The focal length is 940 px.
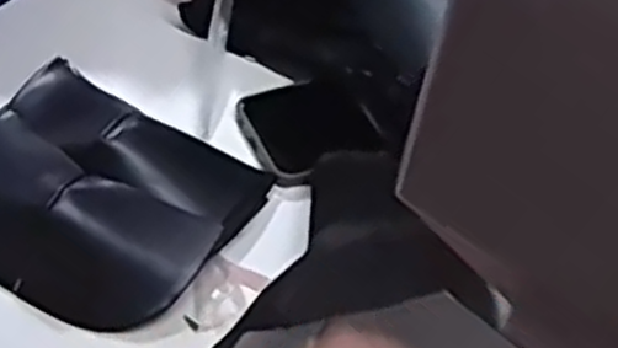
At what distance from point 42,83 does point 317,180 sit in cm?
18.3

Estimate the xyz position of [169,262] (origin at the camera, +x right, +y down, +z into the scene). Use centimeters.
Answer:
(-7.8, 5.0, 52.0)

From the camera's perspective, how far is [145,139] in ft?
1.80

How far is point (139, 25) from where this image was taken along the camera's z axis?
65.5cm

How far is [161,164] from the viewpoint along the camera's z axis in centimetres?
54.5

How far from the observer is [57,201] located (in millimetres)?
507

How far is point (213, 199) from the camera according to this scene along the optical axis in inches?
21.53

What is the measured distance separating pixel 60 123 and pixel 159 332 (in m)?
0.14

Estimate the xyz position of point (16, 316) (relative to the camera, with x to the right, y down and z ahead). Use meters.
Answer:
(-0.159, 0.078, 0.499)

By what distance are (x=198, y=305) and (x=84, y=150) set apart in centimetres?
11.1

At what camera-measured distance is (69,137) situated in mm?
533

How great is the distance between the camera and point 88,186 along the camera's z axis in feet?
1.71

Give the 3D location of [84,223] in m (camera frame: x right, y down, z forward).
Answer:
(-0.125, 0.028, 0.513)

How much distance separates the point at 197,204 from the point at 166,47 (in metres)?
0.16

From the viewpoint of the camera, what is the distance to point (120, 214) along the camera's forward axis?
0.52m

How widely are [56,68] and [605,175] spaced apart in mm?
476

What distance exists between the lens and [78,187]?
51.9 centimetres
